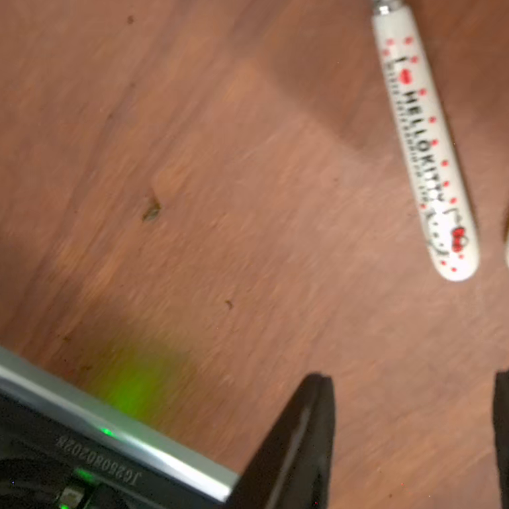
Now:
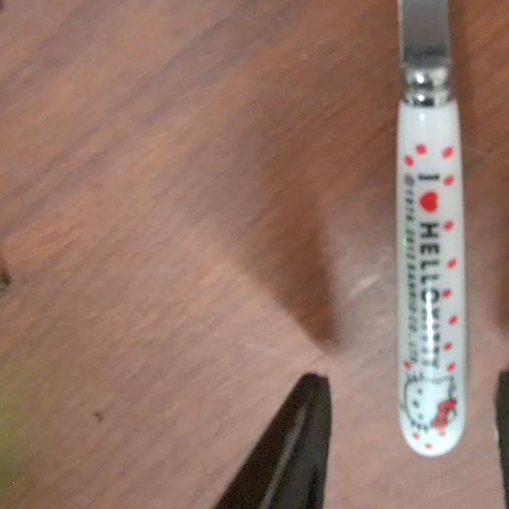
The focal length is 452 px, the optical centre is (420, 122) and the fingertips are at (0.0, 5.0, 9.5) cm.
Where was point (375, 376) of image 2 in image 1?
[409, 235]
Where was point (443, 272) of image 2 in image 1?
[428, 127]
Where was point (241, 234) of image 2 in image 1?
[296, 141]
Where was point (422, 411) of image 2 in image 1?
[441, 240]
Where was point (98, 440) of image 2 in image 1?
[232, 324]
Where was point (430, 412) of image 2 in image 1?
[447, 239]
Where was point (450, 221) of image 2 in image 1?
[423, 88]
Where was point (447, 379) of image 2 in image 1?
[452, 210]
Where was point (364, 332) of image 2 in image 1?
[394, 200]
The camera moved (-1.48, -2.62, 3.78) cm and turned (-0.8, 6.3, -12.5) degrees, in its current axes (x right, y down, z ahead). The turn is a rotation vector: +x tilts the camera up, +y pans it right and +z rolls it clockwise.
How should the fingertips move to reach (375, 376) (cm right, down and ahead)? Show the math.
Match in image 1: (409, 235)
Lens distortion: small
Without the rotation = (409, 235) rotated by (0.8, -6.3, 12.5) degrees = (336, 219)
Disparity in y = 219 - 376 = -157 px
Pixels from centre = 219 - 122 = 97 px
Depth = (focal length * move down - pixels from centre * move ahead) / disparity = (452 * (-2.62) - 97 * 3.78) / (-157) = (-1184.24 - 366.66) / (-157) = -1550.9 / (-157) = 9.9 cm
Right of the camera: about -1.0 cm
Down from the camera: about 5.2 cm
From the fingertips = (right, down, depth) - fingertips = (-1.0, 5.2, 9.9) - (0.0, 5.0, 9.5) = (-1.0, 0.2, 0.4) cm
If I closed now, would that point be between the fingertips? yes
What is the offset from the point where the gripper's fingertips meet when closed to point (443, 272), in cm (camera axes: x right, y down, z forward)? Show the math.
Match in image 1: (428, 127)
Lens distortion: small
Without the rotation = (428, 127) rotated by (0.8, -6.3, 12.5) degrees = (378, 117)
Disparity in y = 117 - 272 = -155 px
Pixels from centre = 117 - 122 = -5 px
Depth = (focal length * move down - pixels from centre * move ahead) / disparity = (452 * (-2.62) - (-5) * 3.78) / (-155) = (-1184.24 - (-18.9)) / (-155) = -1165.34 / (-155) = 7.5 cm
Right of the camera: about 0.4 cm
Down from the camera: about 2.3 cm
From the fingertips = (right, down, depth) - fingertips = (0.4, 2.3, 7.5) - (0.0, 5.0, 9.5) = (0.4, -2.7, -2.0) cm
If I closed now, would that point be between the fingertips? no
